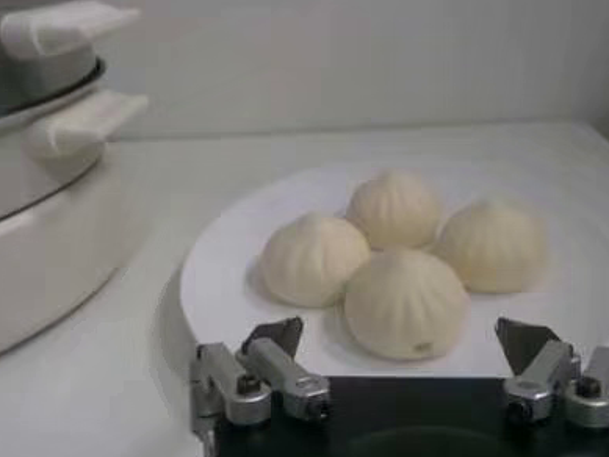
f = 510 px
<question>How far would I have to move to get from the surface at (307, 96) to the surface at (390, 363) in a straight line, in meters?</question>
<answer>Roughly 0.452 m.</answer>
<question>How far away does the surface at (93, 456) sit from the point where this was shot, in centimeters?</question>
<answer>Roughly 29.4 cm.</answer>
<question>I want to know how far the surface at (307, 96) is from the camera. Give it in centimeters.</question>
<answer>Roughly 67.9 cm.</answer>
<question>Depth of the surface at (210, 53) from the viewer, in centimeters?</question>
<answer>Roughly 65.3 cm.</answer>
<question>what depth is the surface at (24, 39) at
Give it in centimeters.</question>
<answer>Roughly 29.8 cm.</answer>
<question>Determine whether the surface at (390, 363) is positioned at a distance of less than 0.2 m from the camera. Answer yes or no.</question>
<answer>No.</answer>
